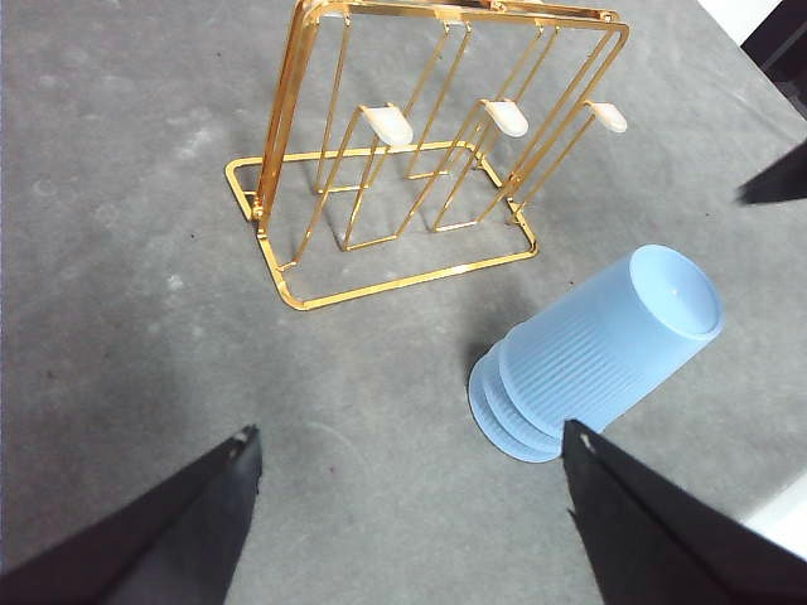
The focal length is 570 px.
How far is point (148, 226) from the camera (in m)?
0.368
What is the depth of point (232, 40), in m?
0.486
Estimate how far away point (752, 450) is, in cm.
46.4
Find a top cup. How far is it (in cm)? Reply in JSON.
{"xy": [631, 334], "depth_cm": 28.5}
